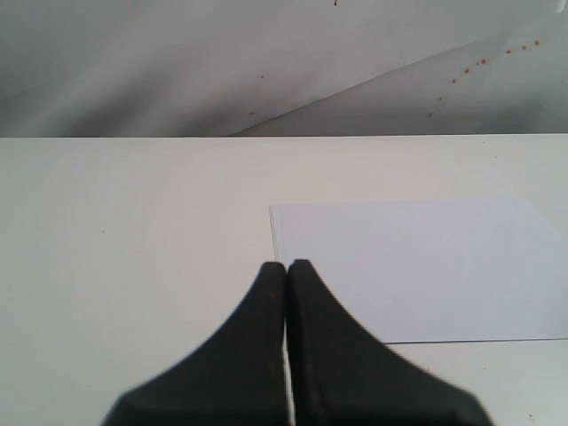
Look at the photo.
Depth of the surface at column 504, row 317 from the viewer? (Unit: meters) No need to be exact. approx. 0.41 meters
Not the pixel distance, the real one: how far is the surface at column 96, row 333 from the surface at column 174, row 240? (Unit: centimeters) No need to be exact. approx. 14 centimeters
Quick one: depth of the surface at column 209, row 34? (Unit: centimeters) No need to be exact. approx. 75 centimeters
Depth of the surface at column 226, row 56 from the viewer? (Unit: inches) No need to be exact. approx. 31 inches
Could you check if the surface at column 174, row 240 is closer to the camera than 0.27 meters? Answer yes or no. no
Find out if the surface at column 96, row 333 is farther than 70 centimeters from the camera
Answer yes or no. no
